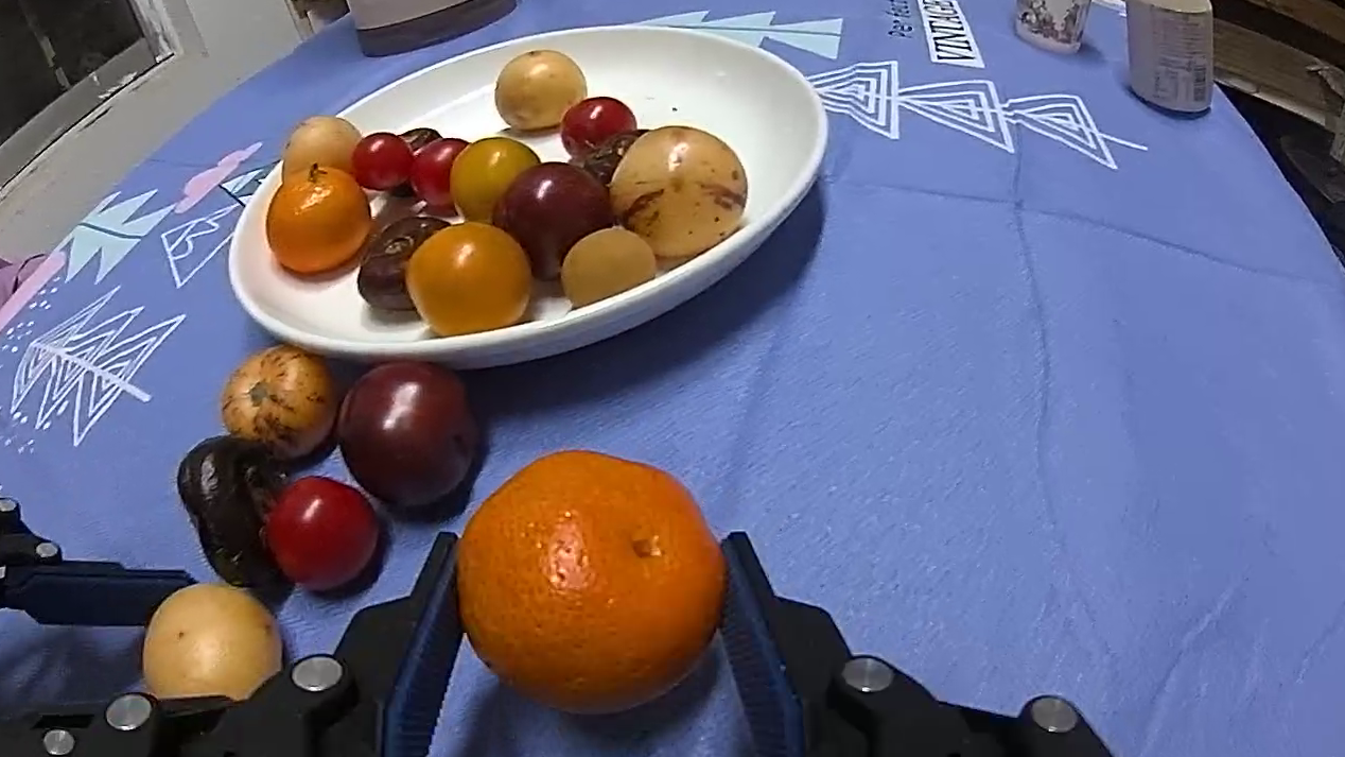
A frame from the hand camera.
1. Which is nearer to bumping into the bottom border of the picture: the orange at (589,578) or the dark plum?
[A] the orange
[B] the dark plum
[A]
2. If only the left half of the picture were blacked out, would the dark plum be mostly blacked out too?
[A] yes
[B] no
[A]
3. To move the dark plum toward the middle of the image, do I slide it right or left?
[A] left
[B] right
[B]
4. Would it be incorrect to say the dark plum sits farther from the lens than the orange at (589,578)?
[A] no
[B] yes
[A]
5. If the red tomato at (320,532) were pushed sideways toward the image's nearest edge, would it go right or left?
[A] left
[B] right
[A]
6. If the camera were pointing due south, would the orange at (589,578) be east or west of the red tomato at (320,532)?
[A] west
[B] east
[A]
